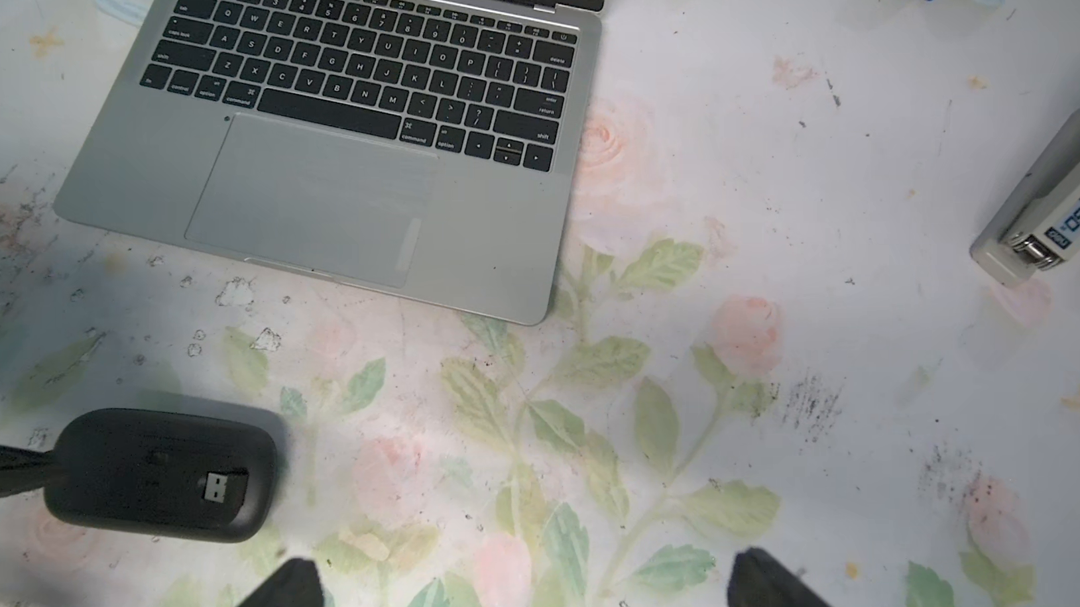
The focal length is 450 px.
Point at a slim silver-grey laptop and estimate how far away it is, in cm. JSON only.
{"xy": [490, 234], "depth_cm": 27.9}
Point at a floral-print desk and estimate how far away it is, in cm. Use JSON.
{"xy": [627, 387], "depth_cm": 26.3}
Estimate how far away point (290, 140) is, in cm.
29.5
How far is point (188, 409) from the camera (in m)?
0.259
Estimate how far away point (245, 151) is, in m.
0.292
